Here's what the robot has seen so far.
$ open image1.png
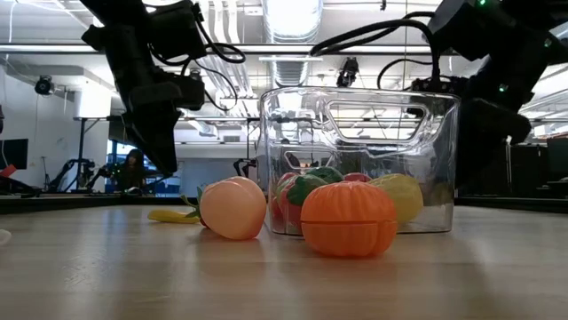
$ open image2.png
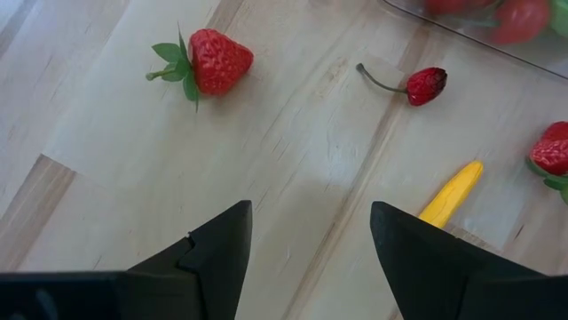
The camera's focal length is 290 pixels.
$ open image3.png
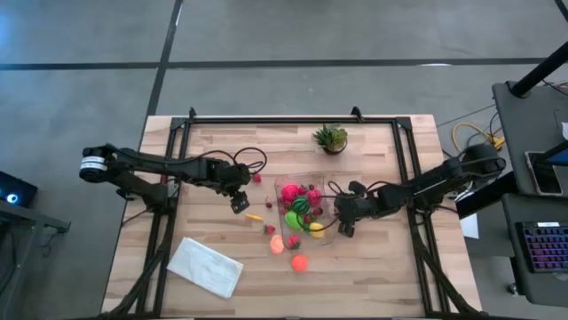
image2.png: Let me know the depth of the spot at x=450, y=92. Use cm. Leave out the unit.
17.3
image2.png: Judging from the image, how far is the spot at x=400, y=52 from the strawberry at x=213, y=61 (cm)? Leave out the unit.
11.1
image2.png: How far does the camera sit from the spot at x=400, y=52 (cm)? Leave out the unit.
17.2
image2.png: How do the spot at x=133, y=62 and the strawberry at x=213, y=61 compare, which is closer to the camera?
strawberry at x=213, y=61
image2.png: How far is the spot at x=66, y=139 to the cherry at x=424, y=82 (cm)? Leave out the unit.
20.1
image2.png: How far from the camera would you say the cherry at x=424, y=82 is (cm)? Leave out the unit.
15.6
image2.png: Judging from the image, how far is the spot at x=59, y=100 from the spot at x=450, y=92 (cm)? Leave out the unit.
22.8
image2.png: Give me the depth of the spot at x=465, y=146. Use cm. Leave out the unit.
17.3
